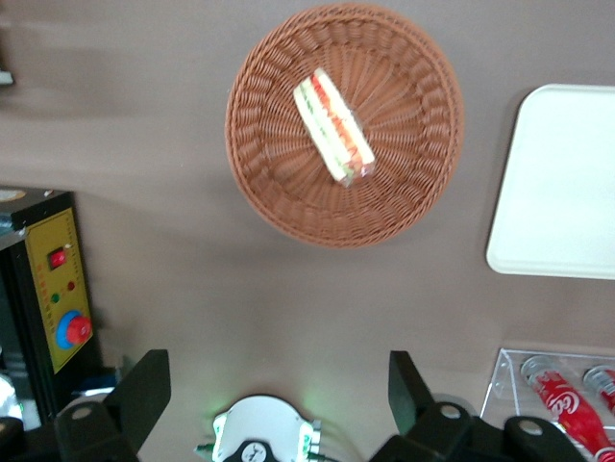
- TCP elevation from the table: 40 centimetres
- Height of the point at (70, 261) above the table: 4 centimetres
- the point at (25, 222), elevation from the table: 11 centimetres
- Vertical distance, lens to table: 53 centimetres
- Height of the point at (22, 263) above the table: 12 centimetres
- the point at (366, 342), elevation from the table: 0 centimetres
